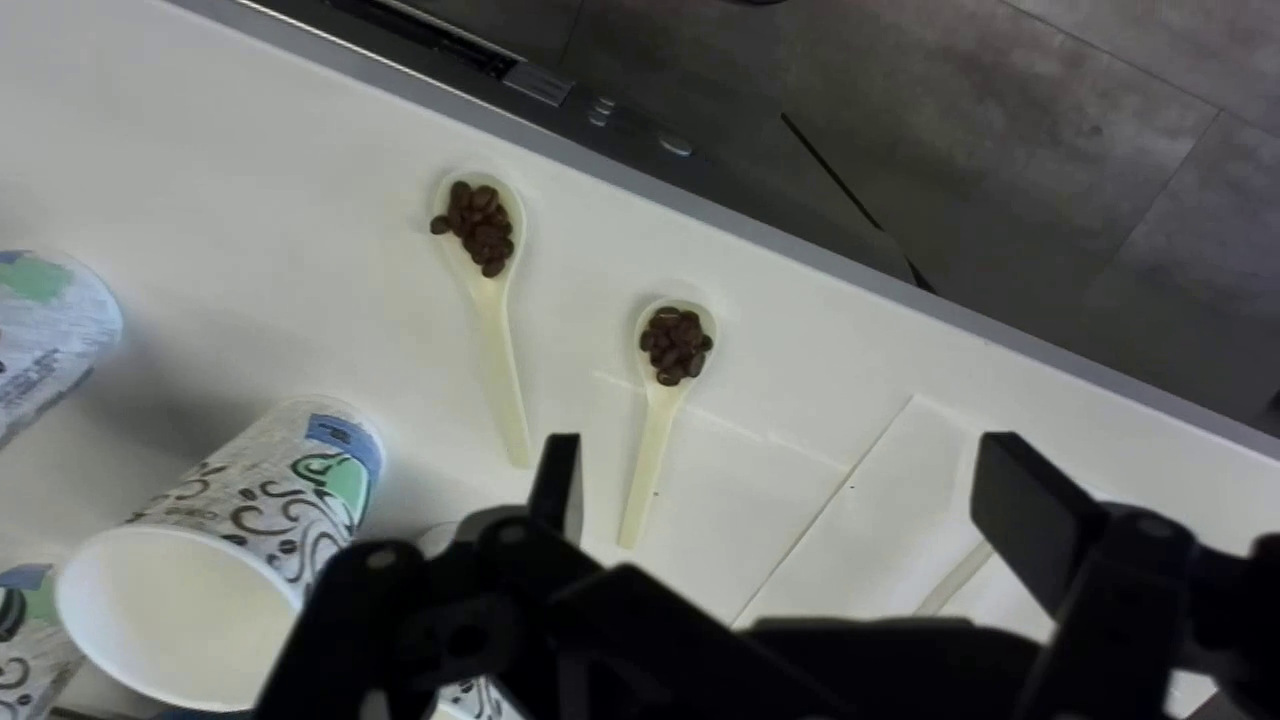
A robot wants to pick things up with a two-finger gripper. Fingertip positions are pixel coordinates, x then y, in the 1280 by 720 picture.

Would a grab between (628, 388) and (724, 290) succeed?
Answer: Yes

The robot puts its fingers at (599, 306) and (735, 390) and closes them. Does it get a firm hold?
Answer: Yes

